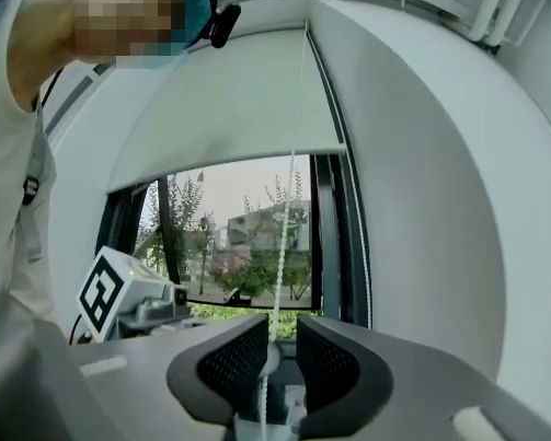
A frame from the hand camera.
- greater camera distance (the spot at [170, 304], the spot at [377, 95]): spot at [377, 95]
- camera range to the spot at [413, 180] (inches): 5.7
- the spot at [334, 220] depth (from camera) (inches): 13.0
- Euclidean the spot at [170, 304]–the spot at [334, 220] (inches): 12.2
